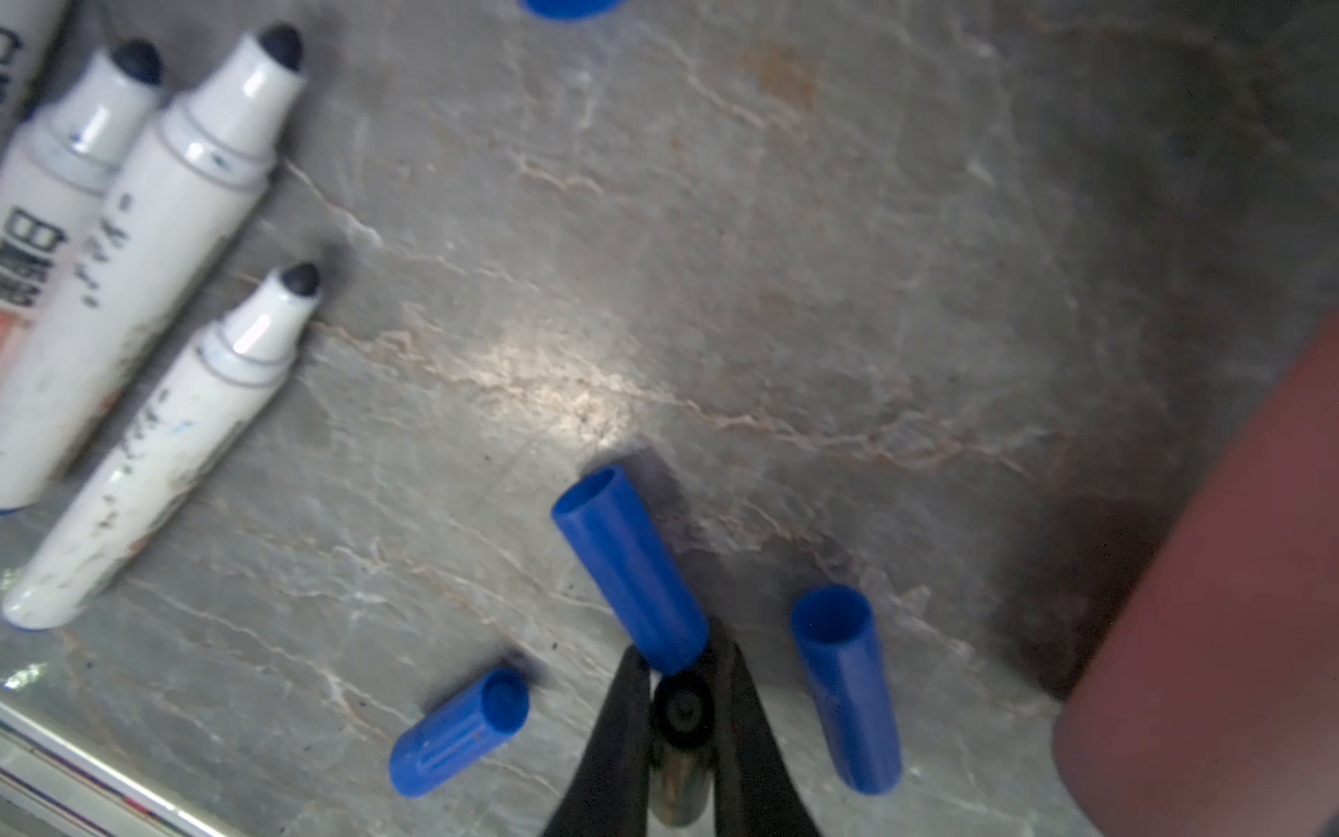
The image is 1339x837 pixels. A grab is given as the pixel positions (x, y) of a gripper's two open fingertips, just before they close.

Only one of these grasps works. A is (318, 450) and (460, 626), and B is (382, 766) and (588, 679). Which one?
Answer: B

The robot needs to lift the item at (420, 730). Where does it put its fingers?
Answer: [[409, 662], [515, 767]]

